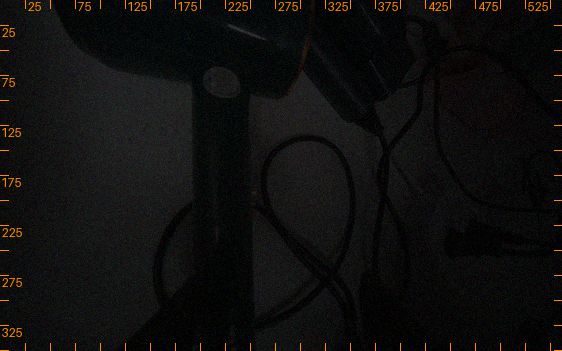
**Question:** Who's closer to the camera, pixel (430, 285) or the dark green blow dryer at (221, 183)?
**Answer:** The dark green blow dryer at (221, 183).

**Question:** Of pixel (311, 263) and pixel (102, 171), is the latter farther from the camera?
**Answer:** No.

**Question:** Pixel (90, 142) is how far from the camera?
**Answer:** 114 millimetres.

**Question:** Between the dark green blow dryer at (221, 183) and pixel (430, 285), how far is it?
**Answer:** 274 millimetres.

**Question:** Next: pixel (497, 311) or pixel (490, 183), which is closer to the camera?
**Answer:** Pixel (497, 311).

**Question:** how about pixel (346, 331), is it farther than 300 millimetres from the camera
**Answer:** No.

